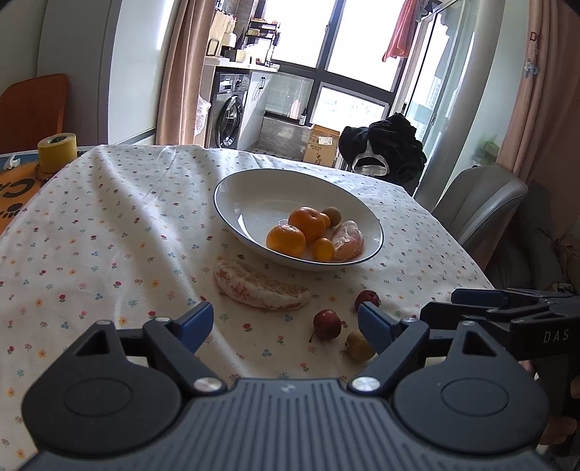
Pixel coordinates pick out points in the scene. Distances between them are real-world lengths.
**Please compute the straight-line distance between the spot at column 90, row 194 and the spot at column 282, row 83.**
2.74 metres

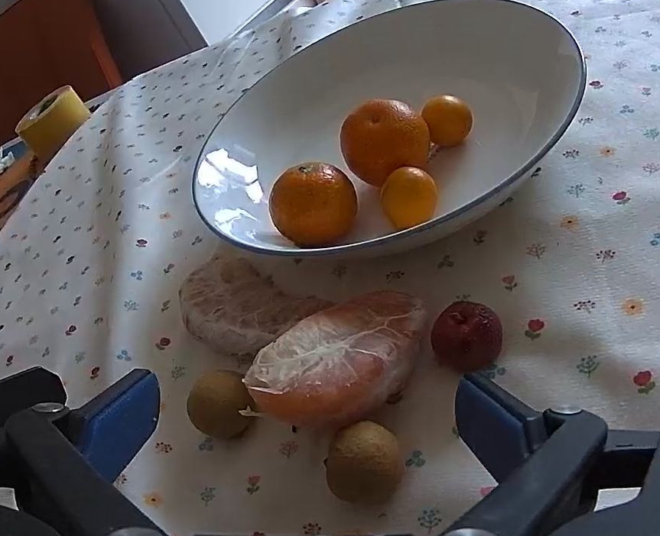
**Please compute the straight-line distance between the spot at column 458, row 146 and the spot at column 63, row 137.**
0.45 metres

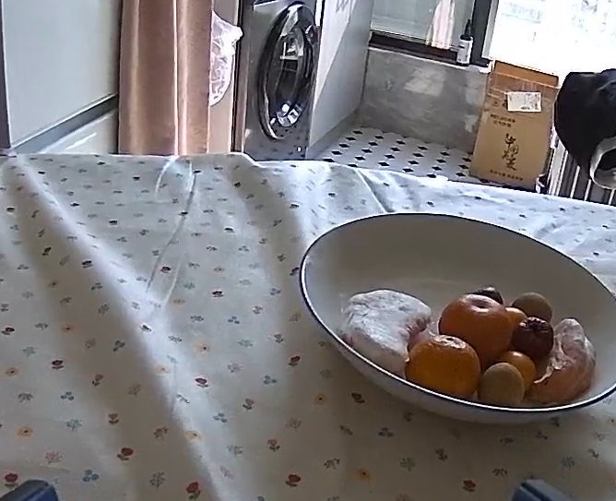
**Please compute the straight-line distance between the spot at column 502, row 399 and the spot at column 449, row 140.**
2.73 metres

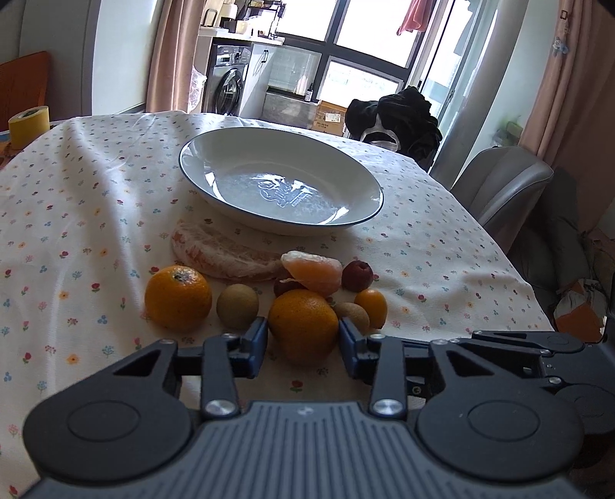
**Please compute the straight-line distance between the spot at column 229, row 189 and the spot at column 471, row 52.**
1.61 metres

